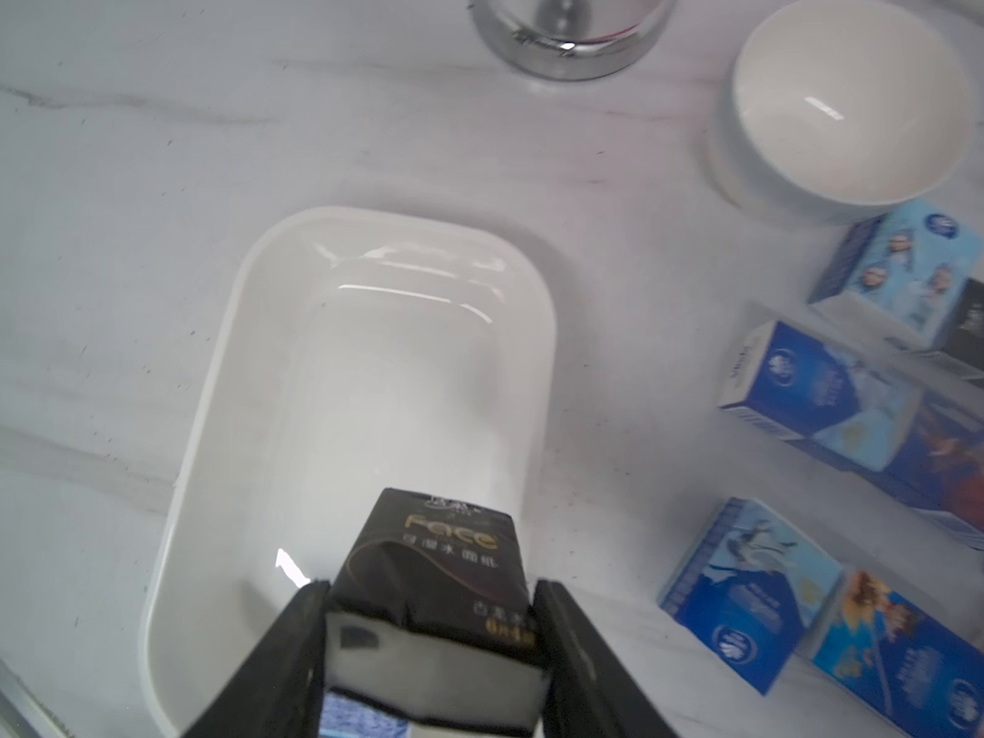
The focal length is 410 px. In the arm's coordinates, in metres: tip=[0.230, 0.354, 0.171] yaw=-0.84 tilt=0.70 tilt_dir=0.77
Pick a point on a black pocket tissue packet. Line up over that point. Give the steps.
Black pocket tissue packet: at (433, 555)
Where the gripper would land: (436, 605)
Error right in the picture ≈ -0.001 m
Error up in the picture ≈ 0.011 m
Picture right, in the arm's axes = (cos(yaw), sin(yaw)) = (cos(-0.84), sin(-0.84)) = (0.667, -0.745)
Picture up, in the arm's axes = (-sin(yaw), cos(yaw)) = (0.745, 0.667)
Move = error right · picture right + error up · picture up = -0.001 · (0.667, -0.745) + 0.011 · (0.745, 0.667) = (0.008, 0.008) m
Goal = tip + move = (0.230, 0.354) + (0.008, 0.008) = (0.238, 0.362) m
Length of the move = √(0.008² + 0.008²) = 0.011 m
Lined up before the move (within 0.02 m)? 0.011 < 0.02, so yes
